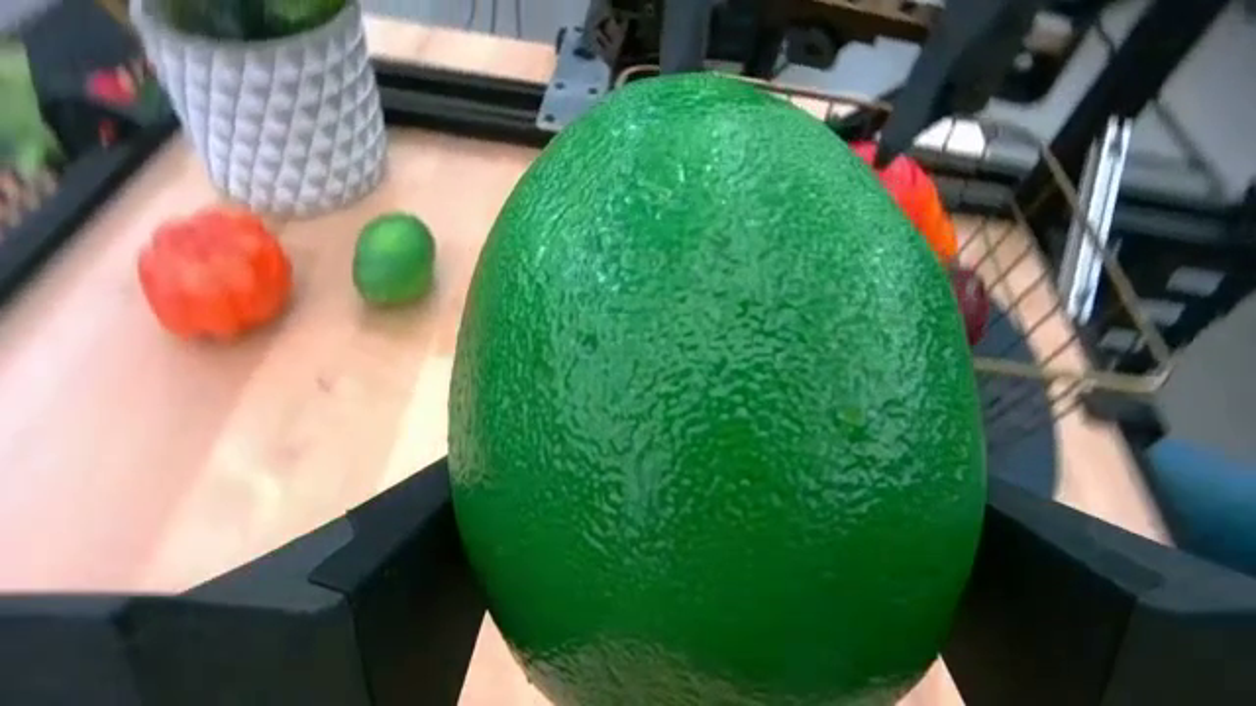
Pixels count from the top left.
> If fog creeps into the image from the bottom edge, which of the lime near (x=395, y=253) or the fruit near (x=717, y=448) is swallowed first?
the fruit
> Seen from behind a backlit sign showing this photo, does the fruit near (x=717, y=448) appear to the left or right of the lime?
left
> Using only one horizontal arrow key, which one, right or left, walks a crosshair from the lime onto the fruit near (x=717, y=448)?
right
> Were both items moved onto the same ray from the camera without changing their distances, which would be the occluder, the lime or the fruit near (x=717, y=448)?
the fruit
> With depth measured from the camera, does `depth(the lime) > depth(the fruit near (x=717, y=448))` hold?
yes
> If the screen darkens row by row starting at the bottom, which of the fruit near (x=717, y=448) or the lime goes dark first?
the fruit
